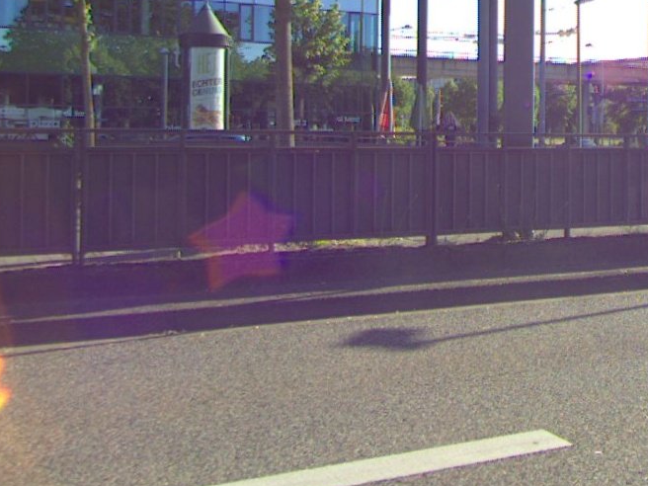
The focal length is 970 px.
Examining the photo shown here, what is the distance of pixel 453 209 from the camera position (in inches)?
335

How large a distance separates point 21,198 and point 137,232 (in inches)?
32.6

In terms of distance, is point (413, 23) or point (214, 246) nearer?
point (214, 246)

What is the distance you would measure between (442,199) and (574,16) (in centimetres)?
1633

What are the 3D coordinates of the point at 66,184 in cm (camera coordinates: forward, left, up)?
(732, 179, 42)

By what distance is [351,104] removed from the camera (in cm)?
4703

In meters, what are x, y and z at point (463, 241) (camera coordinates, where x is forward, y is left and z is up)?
(8.35, -1.21, 0.01)

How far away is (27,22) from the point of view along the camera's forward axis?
42.0m

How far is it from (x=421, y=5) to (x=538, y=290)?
158 feet

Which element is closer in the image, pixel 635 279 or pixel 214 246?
pixel 214 246

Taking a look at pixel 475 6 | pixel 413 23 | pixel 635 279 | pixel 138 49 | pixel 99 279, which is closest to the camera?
pixel 99 279

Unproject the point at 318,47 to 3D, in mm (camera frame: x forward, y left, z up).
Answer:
(35300, 165, 6787)

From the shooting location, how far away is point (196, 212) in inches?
305

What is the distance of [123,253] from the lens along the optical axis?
7546 millimetres

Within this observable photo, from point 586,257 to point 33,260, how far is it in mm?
4580

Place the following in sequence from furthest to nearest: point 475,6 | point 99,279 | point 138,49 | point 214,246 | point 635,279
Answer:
point 475,6 → point 138,49 → point 635,279 → point 214,246 → point 99,279

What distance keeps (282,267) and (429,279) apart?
1.15 meters

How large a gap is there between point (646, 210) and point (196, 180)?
4.41 meters

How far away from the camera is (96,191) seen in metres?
7.45

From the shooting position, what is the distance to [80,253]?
24.6 feet

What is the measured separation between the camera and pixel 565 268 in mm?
8222

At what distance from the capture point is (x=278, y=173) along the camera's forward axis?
7903 millimetres

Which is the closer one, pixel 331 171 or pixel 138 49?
pixel 331 171
